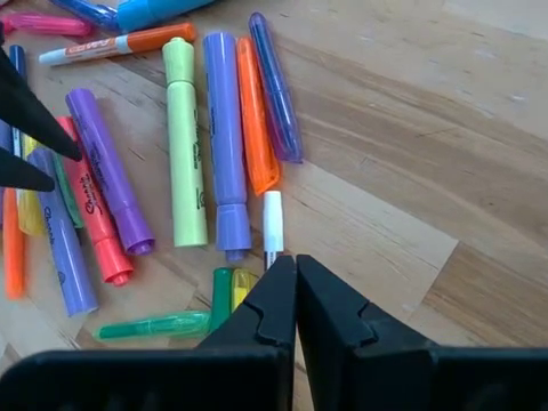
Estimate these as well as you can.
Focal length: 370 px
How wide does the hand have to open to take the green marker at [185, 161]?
Approx. 1.6 centimeters
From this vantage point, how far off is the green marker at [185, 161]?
Approx. 20.1 centimeters
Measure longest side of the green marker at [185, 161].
Approx. 11.8 centimeters
